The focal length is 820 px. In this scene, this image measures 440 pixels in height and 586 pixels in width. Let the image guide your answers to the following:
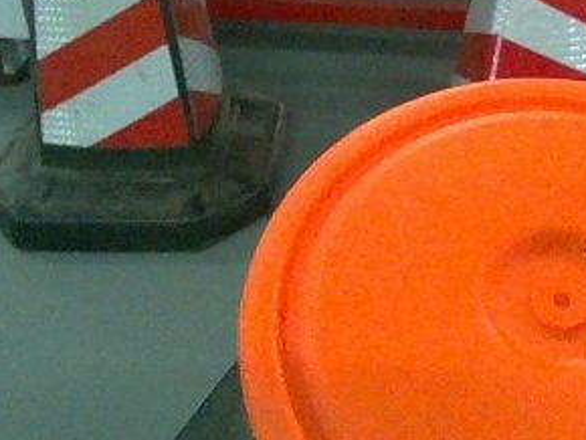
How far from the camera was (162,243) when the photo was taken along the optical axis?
1.039 meters

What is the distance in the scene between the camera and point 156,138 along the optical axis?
1.041 m

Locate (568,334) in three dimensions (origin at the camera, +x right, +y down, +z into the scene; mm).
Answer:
(22, 9, 62)

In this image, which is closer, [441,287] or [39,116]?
[441,287]

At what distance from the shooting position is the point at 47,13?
97.5cm

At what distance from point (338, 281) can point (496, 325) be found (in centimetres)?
1.3

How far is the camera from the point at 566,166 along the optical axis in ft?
0.209

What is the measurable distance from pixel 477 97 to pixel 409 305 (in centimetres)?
2.0

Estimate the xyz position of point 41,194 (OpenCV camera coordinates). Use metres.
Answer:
(-0.302, -0.034, 1.057)

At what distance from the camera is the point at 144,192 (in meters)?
1.049

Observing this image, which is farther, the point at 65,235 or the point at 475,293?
the point at 65,235

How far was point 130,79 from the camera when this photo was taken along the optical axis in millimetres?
1007

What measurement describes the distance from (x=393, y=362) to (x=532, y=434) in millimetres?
12

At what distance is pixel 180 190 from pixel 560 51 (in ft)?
1.637

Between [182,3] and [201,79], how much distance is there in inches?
3.99

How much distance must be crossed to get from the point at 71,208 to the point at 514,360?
39.98 inches

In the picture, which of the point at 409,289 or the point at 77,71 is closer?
the point at 409,289

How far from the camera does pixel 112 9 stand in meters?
0.968

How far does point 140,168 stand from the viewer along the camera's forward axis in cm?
106.1

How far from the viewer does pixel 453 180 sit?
6.5 centimetres

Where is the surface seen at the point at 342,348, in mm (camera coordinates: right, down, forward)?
(4, 10, 64)
